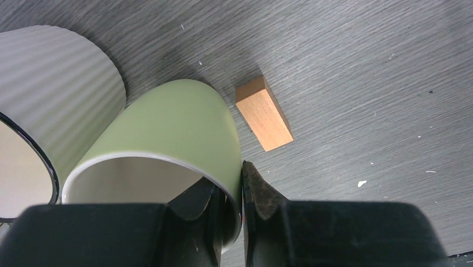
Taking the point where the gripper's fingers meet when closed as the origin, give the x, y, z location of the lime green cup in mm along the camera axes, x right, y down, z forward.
(-25, -14, -52)
